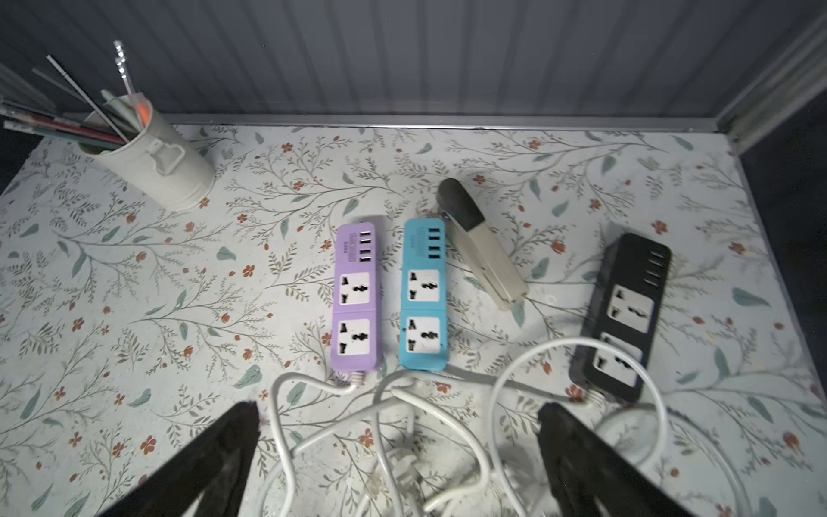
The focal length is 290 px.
Suppose someone exchanges the positions of the black power strip and the stapler; where would the stapler sit relative to the black power strip in the photo, right or left?
right

If you sort the stapler and the black power strip by x ascending, which is at index 0, the black power strip or the stapler?
the stapler

